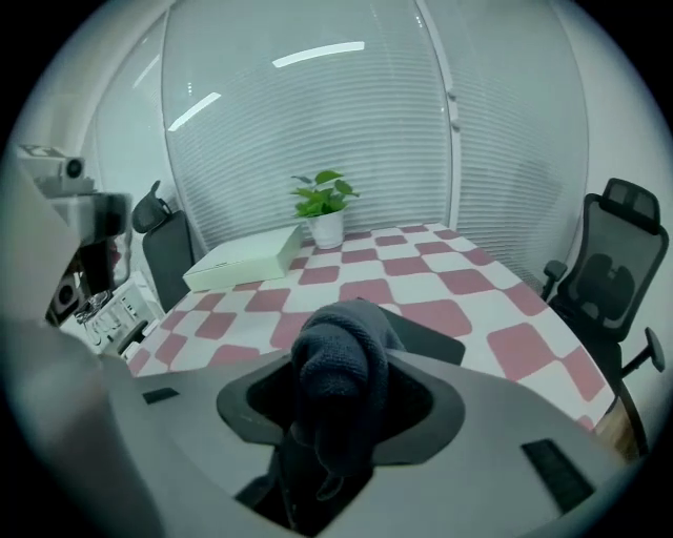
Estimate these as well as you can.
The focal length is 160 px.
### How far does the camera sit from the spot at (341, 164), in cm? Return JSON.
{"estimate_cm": 46}

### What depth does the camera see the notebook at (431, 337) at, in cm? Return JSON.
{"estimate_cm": 14}

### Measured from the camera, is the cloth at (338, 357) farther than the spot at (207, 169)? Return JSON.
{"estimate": false}

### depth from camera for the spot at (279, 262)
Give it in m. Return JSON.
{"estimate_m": 0.33}

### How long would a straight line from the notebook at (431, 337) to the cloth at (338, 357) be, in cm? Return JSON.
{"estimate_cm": 13}

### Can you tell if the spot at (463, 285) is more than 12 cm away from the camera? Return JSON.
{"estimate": true}

